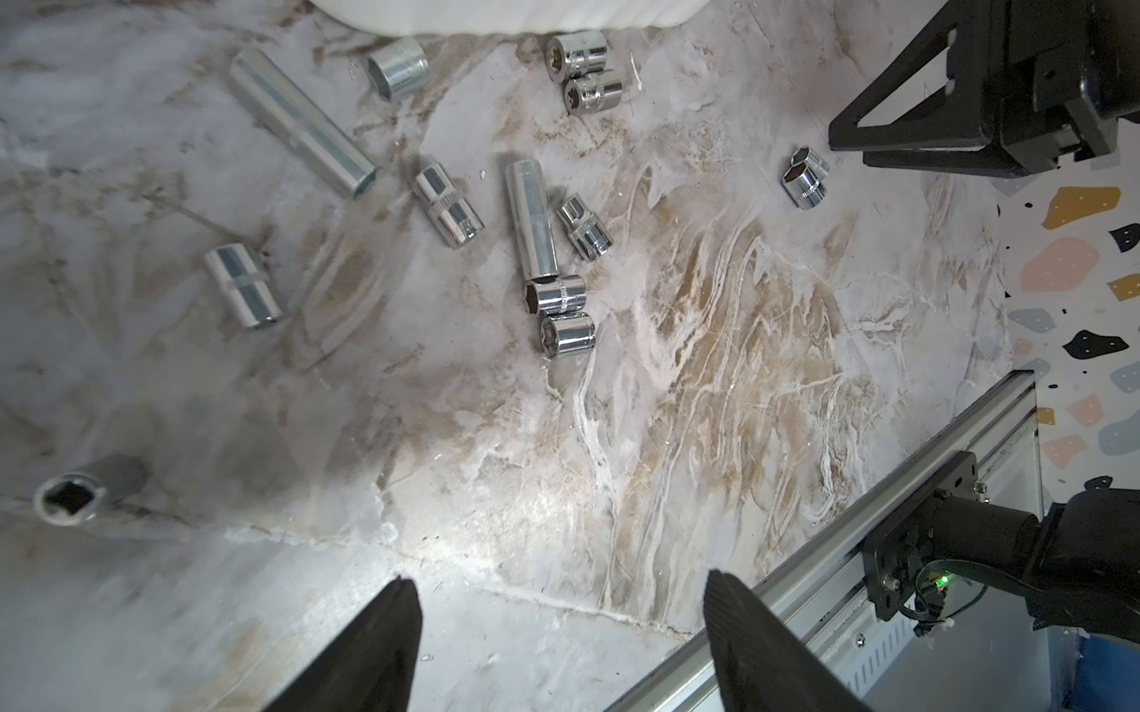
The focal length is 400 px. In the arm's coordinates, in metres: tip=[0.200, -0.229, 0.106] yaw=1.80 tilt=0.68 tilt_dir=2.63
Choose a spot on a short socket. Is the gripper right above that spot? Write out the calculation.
Short socket: pixel (576, 53)
Spot straight below the gripper: (461, 495)
Error right in the image: about 0.048 m
Error up in the image: about 0.188 m
Image right, in the arm's axes = (cos(yaw), sin(yaw)) = (cos(1.80), sin(1.80)) = (-0.227, 0.974)
Image up, in the arm's axes = (-sin(yaw), cos(yaw)) = (-0.974, -0.227)
Move = error right * image right + error up * image up = 0.048 * (-0.227, 0.974) + 0.188 * (-0.974, -0.227) = (-0.194, 0.004) m
Goal = tip + move = (0.200, -0.229) + (-0.194, 0.004) = (0.006, -0.225) m
Distance to move = sqrt((-0.194)^2 + 0.004^2) = 0.194 m
Lined up (within 0.02 m)? 0.194 >= 0.02, so no
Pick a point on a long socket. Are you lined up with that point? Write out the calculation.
Long socket: pixel (275, 99)
Spot straight below the gripper: (461, 495)
Error right in the image: about -0.066 m
Error up in the image: about 0.136 m
Image right, in the arm's axes = (cos(yaw), sin(yaw)) = (cos(1.80), sin(1.80)) = (-0.227, 0.974)
Image up, in the arm's axes = (-sin(yaw), cos(yaw)) = (-0.974, -0.227)
Move = error right * image right + error up * image up = -0.066 * (-0.227, 0.974) + 0.136 * (-0.974, -0.227) = (-0.117, -0.095) m
Goal = tip + move = (0.200, -0.229) + (-0.117, -0.095) = (0.083, -0.324) m
Distance to move = sqrt((-0.117)^2 + (-0.095)^2) = 0.151 m
Lined up (within 0.02 m)? 0.151 >= 0.02, so no
